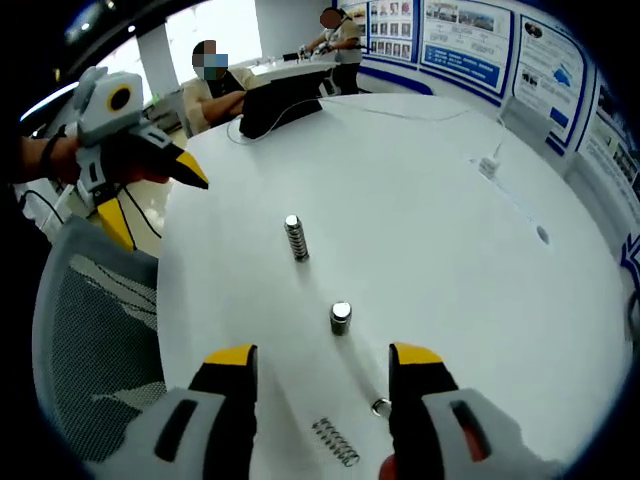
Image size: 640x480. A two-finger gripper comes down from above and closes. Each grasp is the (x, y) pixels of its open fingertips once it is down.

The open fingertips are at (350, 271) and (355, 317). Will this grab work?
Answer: No

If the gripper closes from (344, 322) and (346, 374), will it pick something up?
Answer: No

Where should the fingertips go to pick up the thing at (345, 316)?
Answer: [[317, 320], [362, 323]]

